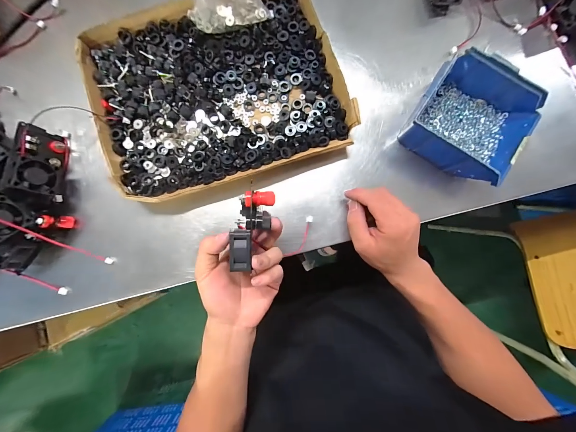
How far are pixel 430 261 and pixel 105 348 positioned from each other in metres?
1.283

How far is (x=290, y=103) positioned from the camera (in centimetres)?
37.2

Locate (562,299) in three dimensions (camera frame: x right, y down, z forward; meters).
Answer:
(0.718, 0.220, 0.691)

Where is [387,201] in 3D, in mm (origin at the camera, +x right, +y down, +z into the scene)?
(117, -16, 308)

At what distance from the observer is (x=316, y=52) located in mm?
365

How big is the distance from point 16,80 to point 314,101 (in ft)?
1.382

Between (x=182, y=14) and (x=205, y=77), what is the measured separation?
9.8 centimetres

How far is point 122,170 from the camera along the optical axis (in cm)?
35.0

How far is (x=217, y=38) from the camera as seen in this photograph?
14.37 inches

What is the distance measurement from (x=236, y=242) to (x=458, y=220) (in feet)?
3.340

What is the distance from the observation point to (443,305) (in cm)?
34.0

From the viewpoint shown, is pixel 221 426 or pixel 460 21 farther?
pixel 460 21

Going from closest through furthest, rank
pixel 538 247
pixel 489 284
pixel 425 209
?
pixel 425 209
pixel 538 247
pixel 489 284

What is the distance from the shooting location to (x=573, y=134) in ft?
1.231

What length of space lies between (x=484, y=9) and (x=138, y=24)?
50.0cm

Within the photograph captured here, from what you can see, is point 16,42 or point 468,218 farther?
point 468,218

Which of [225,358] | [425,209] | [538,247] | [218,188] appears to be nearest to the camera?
[225,358]

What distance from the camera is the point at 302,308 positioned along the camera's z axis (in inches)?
19.41

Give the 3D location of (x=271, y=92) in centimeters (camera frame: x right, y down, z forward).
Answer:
(-2.3, -17.3, 37.1)

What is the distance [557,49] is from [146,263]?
2.238 feet

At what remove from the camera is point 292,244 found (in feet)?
1.183

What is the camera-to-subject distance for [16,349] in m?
0.766
